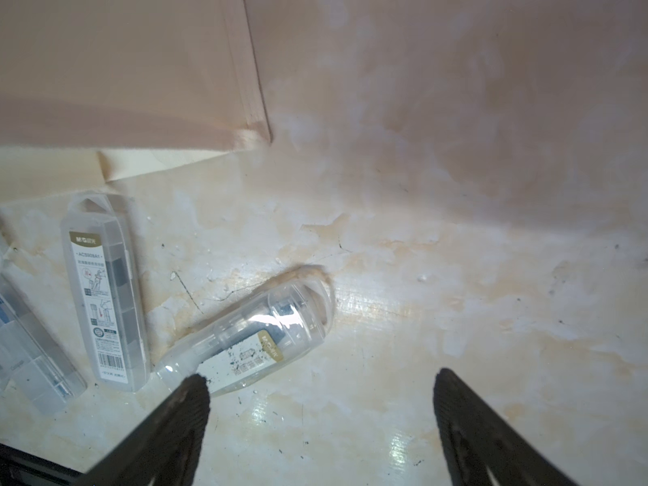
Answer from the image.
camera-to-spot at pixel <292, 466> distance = 22.5 cm.
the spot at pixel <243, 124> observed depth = 15.5 cm.
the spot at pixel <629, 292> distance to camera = 14.6 cm.
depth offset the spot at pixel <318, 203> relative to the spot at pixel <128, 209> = -2.6 cm.
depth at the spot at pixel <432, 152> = 14.4 cm.
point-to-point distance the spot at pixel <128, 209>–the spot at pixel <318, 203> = 13.5 cm.
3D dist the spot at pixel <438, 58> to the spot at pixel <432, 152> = 4.1 cm.
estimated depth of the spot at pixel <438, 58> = 13.2 cm.
